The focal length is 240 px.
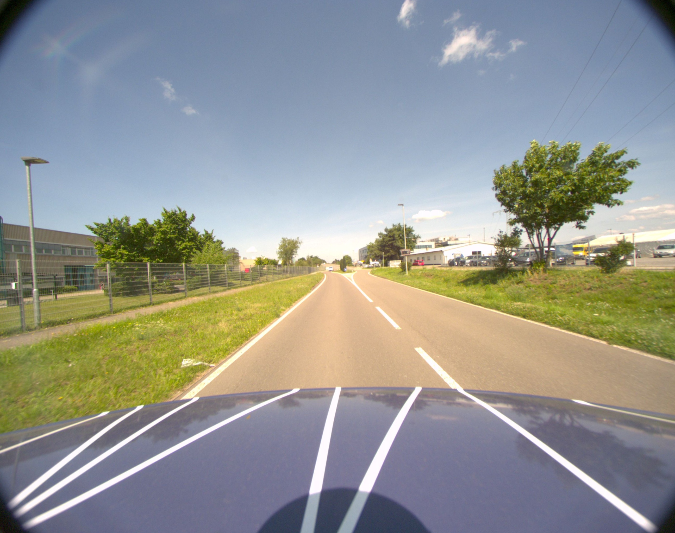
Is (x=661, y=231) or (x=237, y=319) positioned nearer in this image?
(x=237, y=319)

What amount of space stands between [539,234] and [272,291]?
15897mm

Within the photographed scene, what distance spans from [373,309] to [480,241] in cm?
6870

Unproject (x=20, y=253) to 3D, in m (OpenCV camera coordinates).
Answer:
(-45.15, -2.15, 33.65)

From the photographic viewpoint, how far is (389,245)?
6227cm

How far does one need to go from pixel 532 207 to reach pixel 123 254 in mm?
28532

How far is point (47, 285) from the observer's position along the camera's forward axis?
721 centimetres

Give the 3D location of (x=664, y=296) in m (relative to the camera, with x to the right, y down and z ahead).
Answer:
(9.02, 0.75, 6.56)

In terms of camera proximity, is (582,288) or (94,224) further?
(94,224)

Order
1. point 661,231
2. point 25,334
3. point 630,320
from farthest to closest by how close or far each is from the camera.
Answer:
point 661,231
point 25,334
point 630,320

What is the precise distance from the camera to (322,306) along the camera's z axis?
33.6 ft

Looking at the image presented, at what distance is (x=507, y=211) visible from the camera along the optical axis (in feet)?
39.8

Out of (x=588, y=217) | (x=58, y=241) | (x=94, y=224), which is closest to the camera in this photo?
(x=588, y=217)

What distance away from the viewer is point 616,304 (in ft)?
23.7

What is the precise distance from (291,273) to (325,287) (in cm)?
2305

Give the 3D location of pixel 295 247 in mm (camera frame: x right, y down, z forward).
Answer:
(-9357, -4656, 51616)

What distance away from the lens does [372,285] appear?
20.0 m

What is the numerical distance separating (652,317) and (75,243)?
64.8m

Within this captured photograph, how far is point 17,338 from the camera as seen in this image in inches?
256

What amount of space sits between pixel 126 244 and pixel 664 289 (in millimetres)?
31233

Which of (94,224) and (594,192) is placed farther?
(94,224)

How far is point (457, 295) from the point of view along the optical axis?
36.1 feet

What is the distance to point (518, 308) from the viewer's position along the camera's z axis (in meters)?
7.13
